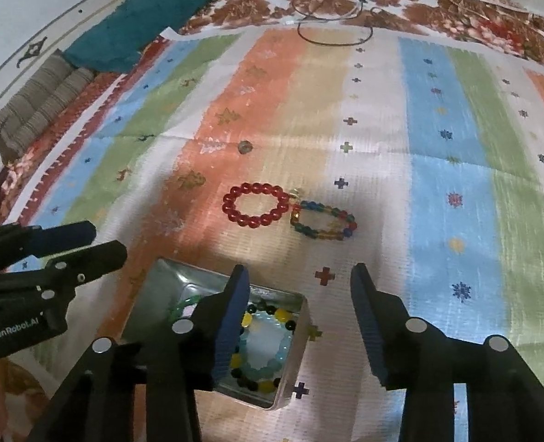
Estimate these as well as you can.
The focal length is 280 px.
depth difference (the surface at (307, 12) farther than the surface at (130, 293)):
31.7 centimetres.
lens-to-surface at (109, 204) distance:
37.2 centimetres.
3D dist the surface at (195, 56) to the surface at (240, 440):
71.3 centimetres.
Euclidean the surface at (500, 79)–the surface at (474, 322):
51.4 centimetres.
